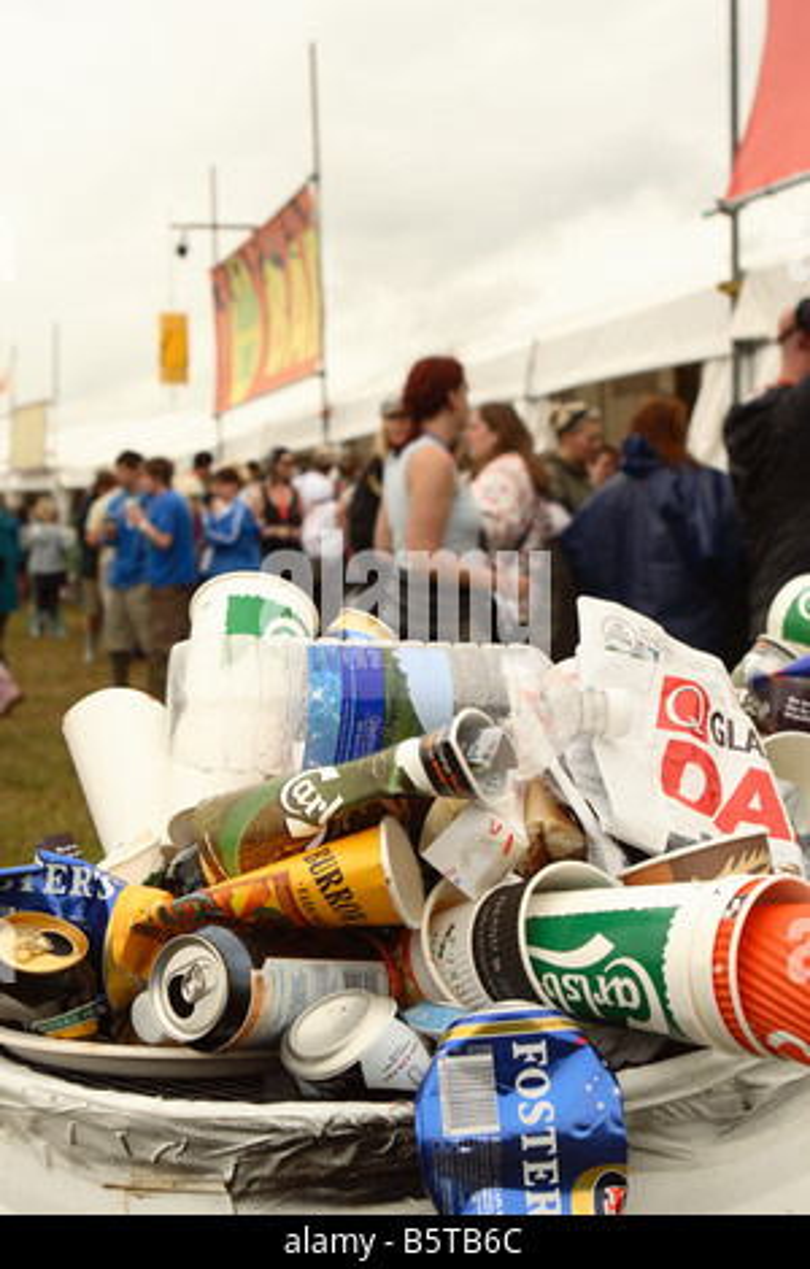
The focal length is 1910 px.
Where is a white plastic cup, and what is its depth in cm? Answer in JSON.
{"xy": [120, 762], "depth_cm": 139.2}
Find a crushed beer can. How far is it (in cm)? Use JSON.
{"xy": [519, 1119], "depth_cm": 96.5}
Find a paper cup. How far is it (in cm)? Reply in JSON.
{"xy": [309, 889], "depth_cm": 106.4}
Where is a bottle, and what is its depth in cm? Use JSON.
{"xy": [352, 700], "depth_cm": 119.3}
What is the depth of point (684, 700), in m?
1.266
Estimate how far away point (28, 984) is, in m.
1.098
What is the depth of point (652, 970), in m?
0.993
